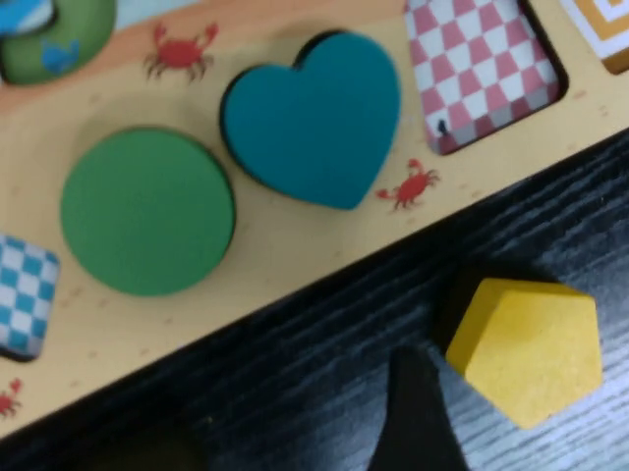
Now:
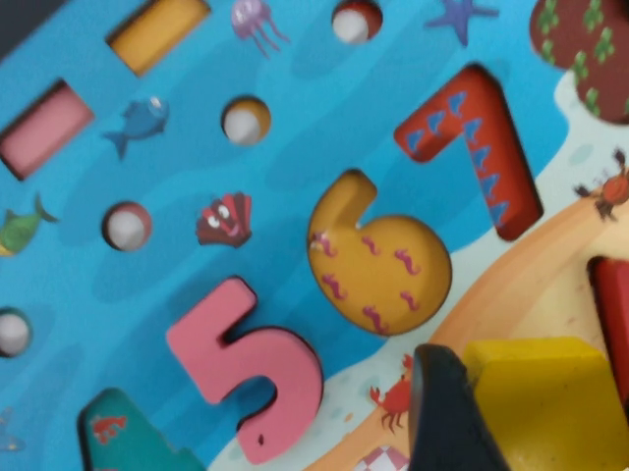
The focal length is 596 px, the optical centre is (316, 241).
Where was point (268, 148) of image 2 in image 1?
out of view
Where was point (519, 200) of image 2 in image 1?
out of view
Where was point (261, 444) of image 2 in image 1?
out of view
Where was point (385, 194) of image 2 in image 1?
out of view
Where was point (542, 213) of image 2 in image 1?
out of view
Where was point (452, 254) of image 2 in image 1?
out of view
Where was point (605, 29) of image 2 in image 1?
out of view
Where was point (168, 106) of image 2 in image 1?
out of view
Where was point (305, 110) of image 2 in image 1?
out of view
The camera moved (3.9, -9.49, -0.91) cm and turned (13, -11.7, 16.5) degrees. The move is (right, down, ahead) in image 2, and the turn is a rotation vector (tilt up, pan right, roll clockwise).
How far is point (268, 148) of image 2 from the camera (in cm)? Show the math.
In image 1: out of view, so can't triangulate
Depth ≈ 13.5 cm
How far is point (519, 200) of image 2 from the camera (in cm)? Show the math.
In image 1: out of view, so can't triangulate
Depth ≈ 13.4 cm
